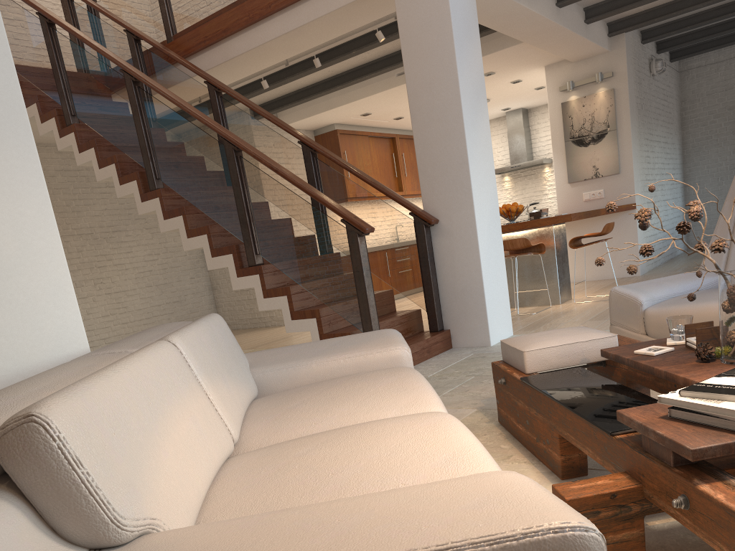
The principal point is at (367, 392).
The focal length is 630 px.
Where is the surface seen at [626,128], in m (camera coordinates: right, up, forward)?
(3.20, 3.26, 7.74)

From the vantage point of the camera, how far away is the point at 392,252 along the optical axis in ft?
17.1

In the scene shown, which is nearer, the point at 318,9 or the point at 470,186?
the point at 470,186

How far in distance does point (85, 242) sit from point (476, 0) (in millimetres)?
5801

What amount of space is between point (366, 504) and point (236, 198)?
422 centimetres

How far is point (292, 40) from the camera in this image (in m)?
5.75

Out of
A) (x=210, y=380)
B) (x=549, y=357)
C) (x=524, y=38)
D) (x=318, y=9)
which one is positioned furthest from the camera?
(x=524, y=38)

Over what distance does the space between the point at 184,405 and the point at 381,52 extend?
6.82m

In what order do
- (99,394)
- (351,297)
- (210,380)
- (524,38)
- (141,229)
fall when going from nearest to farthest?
(99,394) < (210,380) < (351,297) < (524,38) < (141,229)

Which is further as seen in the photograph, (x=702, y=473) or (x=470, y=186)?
(x=470, y=186)

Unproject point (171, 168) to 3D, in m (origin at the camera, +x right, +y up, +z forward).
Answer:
(-1.62, 1.85, 5.18)

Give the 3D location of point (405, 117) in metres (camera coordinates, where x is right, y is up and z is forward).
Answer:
(0.60, 4.34, 9.88)

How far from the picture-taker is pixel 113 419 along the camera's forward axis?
1.18m

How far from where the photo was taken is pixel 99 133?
5.60 metres

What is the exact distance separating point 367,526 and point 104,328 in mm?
8538

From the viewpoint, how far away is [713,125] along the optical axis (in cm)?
999

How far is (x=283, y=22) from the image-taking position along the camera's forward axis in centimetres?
553

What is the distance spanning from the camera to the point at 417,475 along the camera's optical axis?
133 centimetres

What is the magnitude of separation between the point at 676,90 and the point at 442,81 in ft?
23.8

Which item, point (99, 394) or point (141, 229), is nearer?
point (99, 394)

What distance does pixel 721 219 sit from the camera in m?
3.33

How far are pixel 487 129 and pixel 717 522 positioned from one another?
434 centimetres

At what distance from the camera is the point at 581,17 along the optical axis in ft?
22.1
